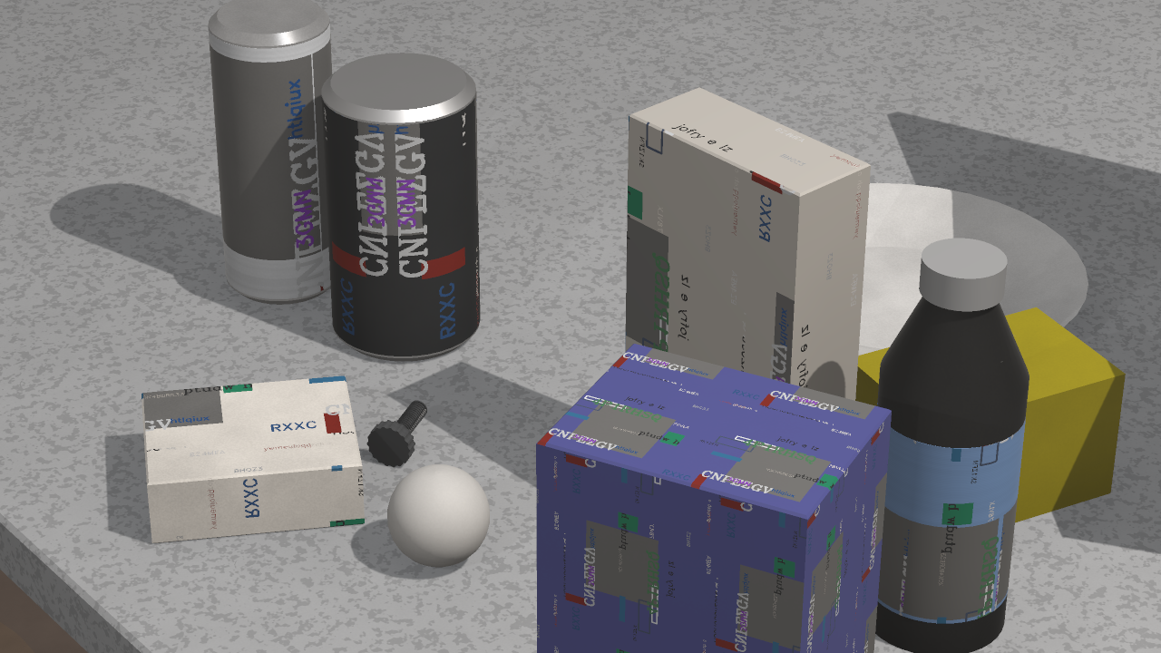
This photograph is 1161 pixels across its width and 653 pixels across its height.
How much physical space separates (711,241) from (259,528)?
217 mm

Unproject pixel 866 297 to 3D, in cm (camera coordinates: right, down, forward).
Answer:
(13.0, -1.3, 122.2)

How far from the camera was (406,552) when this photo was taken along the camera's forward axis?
103.1 cm

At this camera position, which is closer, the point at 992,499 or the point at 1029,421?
the point at 992,499

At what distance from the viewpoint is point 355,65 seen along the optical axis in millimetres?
1156

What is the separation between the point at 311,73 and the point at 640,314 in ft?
0.70

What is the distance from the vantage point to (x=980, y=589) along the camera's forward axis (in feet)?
3.23

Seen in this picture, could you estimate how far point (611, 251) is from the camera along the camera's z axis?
1.27 meters

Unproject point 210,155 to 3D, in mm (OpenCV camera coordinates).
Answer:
(-187, -86, 1354)

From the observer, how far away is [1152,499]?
108.8 cm

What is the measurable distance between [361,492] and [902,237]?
1.095 feet

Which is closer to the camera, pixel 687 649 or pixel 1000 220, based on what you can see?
pixel 687 649

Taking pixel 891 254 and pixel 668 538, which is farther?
pixel 891 254

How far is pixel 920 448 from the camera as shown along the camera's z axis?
955mm

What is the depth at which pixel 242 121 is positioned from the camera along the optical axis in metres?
1.17

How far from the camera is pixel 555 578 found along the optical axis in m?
0.84

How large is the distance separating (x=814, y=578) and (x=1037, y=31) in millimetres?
754
